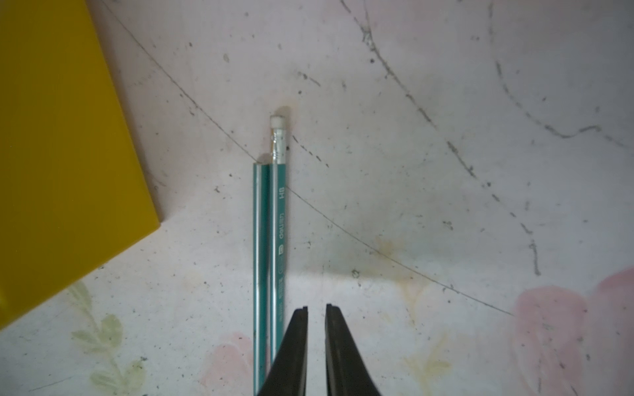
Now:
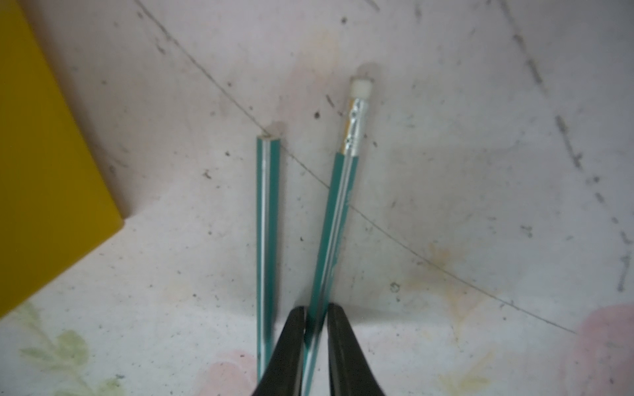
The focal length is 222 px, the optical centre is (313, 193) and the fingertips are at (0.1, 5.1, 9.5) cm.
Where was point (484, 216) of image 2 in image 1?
[413, 214]
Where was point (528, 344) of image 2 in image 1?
[475, 326]
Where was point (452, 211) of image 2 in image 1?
[388, 211]
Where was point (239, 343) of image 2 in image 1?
[238, 326]
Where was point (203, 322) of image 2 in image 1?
[211, 306]
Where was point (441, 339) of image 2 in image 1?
[400, 321]
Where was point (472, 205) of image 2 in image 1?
[401, 206]
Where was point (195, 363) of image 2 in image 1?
[203, 345]
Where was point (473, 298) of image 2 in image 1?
[419, 283]
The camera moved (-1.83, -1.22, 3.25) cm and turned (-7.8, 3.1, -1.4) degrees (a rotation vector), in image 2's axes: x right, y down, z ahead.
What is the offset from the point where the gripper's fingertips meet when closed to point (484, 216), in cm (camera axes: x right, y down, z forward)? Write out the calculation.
Match in image 1: (413, 214)
Lens distortion: small
With the camera's turn undone = (413, 214) rotated by (7.8, -3.1, 1.4) degrees = (398, 186)
Shift in x = 398 - 484 = -86 px
Pixels from centre = 398 - 313 = 85 px
Depth = (focal length * move right - pixels from centre * move ahead) / shift = (222 * (-1.83) - 85 * 3.25) / (-86) = (-406.26 - 276.25) / (-86) = -682.51 / (-86) = 7.9 cm
Right of the camera = (x - centre x) * depth / focal length = (484 - 313) * 7.9 / 222 = 6.1 cm
Down from the camera = (y - centre y) * depth / focal length = (216 - 193) * 7.9 / 222 = 0.8 cm
From the fingertips = (right, down, depth) - fingertips = (6.1, 0.8, 7.9) - (0.1, 5.1, 9.5) = (6.0, -4.3, -1.6) cm
Between the fingers? no
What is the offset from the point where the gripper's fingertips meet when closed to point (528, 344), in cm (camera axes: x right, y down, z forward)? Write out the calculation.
Match in image 1: (475, 326)
Lens distortion: small
With the camera's turn undone = (475, 326) rotated by (7.8, -3.1, 1.4) degrees = (445, 287)
Shift in x = 445 - 528 = -83 px
Pixels from centre = 445 - 313 = 132 px
Depth = (focal length * move right - pixels from centre * move ahead) / shift = (222 * (-1.83) - 132 * 3.25) / (-83) = (-406.26 - 429) / (-83) = -835.26 / (-83) = 10.1 cm
Right of the camera: about 9.8 cm
Down from the camera: about 6.4 cm
From the fingertips = (right, down, depth) - fingertips = (9.8, 6.4, 10.1) - (0.1, 5.1, 9.5) = (9.7, 1.3, 0.6) cm
Between the fingers? no
